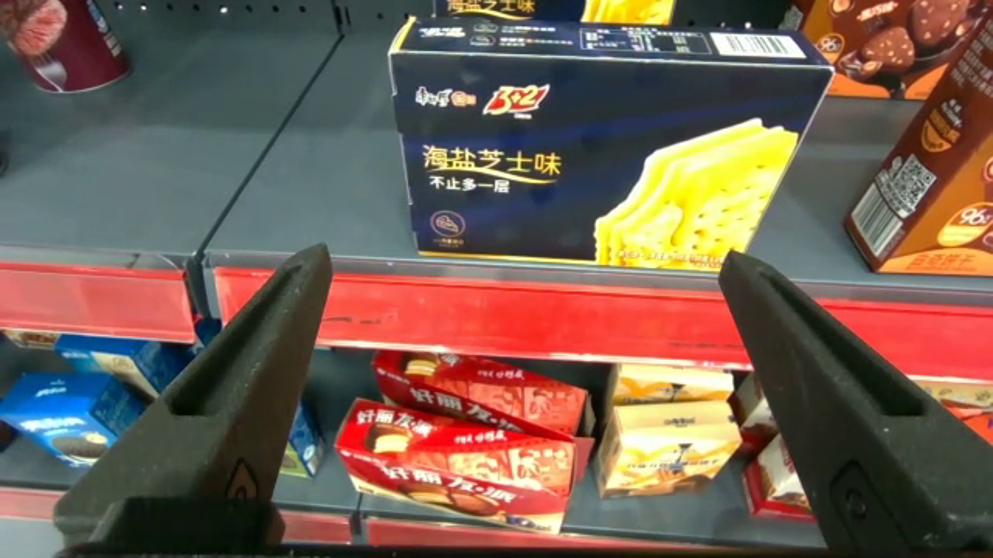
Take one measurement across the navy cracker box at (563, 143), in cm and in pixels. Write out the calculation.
Actual size ~ 15.1 cm
Opposite edges: (402, 137), (793, 152)
Size in pixels = sqrt((793 - 402)**2 + (152 - 137)**2) = 391 px
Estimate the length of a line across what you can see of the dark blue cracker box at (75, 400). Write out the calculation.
Actual size ~ 8.5 cm
Opposite edges: (45, 445), (93, 374)
Size in pixels = sqrt((93 - 45)**2 + (445 - 374)**2) = 86 px
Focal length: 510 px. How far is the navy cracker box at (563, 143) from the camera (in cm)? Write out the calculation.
Distance = focal length * actual size / size in pixels = 510 * 15.1 / 391 = 19.7 cm
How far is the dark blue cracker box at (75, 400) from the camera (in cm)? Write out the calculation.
Distance = focal length * actual size / size in pixels = 510 * 8.5 / 86 = 50.4 cm
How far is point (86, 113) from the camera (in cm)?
34.6
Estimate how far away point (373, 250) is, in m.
0.25
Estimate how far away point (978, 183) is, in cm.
19.9
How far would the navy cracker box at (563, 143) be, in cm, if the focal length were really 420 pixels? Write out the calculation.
Distance = focal length * actual size / size in pixels = 420 * 15.1 / 391 = 16.2 cm
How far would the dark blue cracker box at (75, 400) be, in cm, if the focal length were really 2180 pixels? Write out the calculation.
Distance = focal length * actual size / size in pixels = 2180 * 8.5 / 86 = 215.5 cm
